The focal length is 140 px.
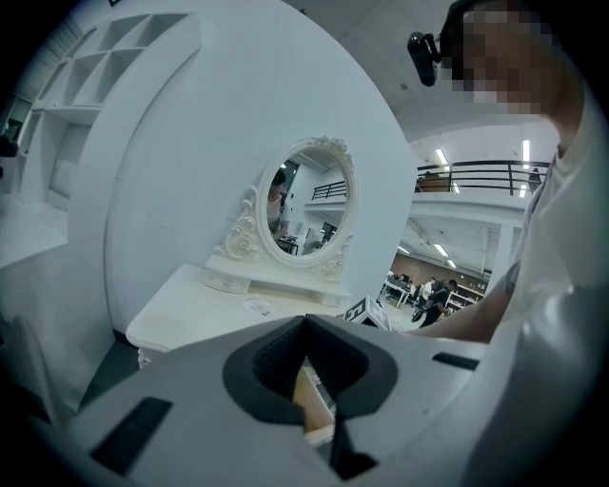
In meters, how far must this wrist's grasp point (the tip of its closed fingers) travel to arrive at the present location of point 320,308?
0.622

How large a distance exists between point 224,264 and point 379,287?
1.154 metres

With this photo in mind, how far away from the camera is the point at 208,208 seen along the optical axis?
1.851ft

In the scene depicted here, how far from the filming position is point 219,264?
503mm

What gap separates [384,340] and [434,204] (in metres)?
3.588

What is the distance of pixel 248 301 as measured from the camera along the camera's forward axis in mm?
510

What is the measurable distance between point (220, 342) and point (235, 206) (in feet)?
2.112

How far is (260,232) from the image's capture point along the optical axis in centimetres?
61.8

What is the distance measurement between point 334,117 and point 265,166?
530 mm

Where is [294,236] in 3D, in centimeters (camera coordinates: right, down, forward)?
(-4.5, -4.0, 73.2)

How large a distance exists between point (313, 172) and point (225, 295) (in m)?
0.700

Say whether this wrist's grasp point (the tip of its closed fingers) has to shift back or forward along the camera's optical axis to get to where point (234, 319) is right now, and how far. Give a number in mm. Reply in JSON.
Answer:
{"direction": "forward", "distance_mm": 274}

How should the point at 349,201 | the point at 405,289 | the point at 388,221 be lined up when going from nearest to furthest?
the point at 349,201 < the point at 388,221 < the point at 405,289

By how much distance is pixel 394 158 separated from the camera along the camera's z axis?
0.916 m

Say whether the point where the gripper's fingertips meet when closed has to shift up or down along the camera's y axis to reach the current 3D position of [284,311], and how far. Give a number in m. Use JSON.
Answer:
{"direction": "down", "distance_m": 0.214}

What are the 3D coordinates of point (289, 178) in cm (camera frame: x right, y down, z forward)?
(-6.6, -32.4, 66.6)

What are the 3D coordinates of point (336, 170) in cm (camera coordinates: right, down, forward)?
(18.8, -41.9, 75.4)

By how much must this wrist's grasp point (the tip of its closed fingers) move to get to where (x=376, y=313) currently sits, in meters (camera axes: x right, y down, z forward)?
(0.112, 0.061, 0.098)

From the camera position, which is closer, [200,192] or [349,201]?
[200,192]

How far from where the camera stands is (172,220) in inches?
19.99

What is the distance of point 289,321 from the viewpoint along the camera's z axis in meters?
0.097

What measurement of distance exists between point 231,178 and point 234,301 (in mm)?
519

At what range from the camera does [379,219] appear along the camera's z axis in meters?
0.943

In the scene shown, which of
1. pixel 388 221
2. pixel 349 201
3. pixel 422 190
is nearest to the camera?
pixel 349 201

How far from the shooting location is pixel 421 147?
3255mm

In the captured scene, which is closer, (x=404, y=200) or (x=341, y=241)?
(x=341, y=241)
